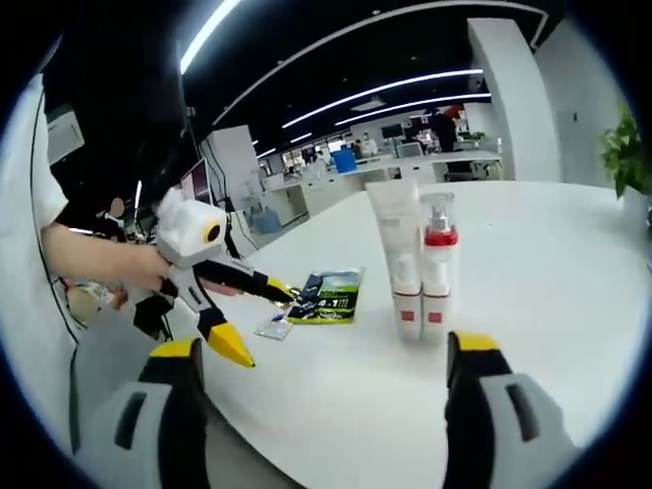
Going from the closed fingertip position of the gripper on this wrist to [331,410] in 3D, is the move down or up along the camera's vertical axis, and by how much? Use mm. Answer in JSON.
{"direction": "down", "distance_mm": 121}

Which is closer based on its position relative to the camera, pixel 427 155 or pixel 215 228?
pixel 215 228

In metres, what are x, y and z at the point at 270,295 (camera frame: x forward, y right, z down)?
(0.267, -0.070, 0.068)

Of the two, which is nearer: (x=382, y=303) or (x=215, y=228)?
(x=215, y=228)

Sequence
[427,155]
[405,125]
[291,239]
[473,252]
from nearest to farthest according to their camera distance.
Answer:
1. [473,252]
2. [291,239]
3. [427,155]
4. [405,125]

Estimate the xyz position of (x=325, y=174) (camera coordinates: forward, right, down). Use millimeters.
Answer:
(3210, 23, -1067)

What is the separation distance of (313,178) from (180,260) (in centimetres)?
308.8

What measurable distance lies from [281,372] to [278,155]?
5.83 meters

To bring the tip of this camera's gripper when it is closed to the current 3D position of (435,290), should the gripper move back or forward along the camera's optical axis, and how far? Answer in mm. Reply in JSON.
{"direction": "forward", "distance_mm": 57}

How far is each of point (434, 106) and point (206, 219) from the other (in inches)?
236.76

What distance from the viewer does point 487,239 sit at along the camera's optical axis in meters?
0.37

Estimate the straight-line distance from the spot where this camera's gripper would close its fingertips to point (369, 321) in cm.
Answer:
18.3

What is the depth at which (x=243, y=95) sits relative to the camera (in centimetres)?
289.4

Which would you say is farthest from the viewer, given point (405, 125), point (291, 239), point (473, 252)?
point (405, 125)

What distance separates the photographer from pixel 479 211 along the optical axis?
1.691 feet

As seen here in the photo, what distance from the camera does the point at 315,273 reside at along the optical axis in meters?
0.47

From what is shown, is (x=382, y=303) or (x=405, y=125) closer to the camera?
(x=382, y=303)

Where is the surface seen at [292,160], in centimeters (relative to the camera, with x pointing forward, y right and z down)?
(537.7, -83.0, -221.4)

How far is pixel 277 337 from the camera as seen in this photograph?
306 mm

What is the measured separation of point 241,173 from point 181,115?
13.752 ft

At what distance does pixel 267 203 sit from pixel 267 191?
22.7 centimetres

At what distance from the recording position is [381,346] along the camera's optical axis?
24.2cm

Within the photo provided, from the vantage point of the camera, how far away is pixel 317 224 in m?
0.83

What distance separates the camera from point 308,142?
5328mm

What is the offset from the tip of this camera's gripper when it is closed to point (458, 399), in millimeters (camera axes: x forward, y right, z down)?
(-77, 38, 2)

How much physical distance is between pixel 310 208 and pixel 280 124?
321.1 centimetres

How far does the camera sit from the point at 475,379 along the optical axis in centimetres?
4.9
